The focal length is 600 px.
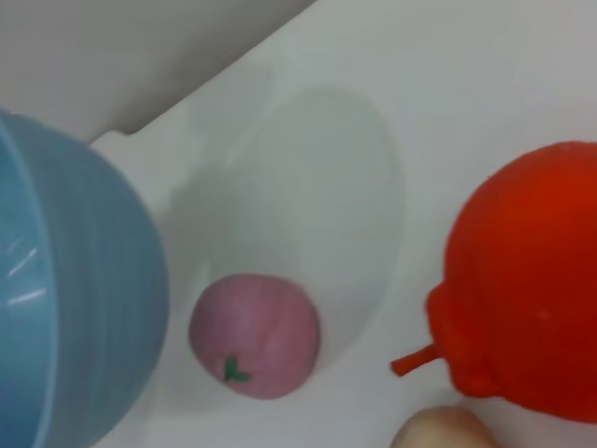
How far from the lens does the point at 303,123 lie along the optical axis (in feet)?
1.15

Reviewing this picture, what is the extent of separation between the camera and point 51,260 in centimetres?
19.0

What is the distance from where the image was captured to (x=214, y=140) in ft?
1.36

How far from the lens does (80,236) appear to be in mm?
203

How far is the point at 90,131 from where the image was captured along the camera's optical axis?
0.55m

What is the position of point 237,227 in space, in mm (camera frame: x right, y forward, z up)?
(-37, 371, -2)

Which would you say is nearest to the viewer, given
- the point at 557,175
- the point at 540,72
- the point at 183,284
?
the point at 557,175

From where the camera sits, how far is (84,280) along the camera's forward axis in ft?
0.66

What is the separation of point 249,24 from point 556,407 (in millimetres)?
340

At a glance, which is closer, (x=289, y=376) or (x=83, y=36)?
(x=289, y=376)

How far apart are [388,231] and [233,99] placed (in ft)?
0.58

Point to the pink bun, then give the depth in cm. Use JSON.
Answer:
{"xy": [255, 335], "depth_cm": 27.9}

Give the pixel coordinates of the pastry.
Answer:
(444, 439)

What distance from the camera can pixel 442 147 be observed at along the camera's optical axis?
273 mm

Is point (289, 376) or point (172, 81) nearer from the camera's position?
point (289, 376)

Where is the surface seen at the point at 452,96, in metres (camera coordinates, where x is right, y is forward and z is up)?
(0.070, 0.276, 0.058)

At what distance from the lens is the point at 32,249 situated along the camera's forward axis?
296 mm

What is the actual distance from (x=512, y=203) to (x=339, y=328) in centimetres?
13.2

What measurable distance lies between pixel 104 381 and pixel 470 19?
219 mm
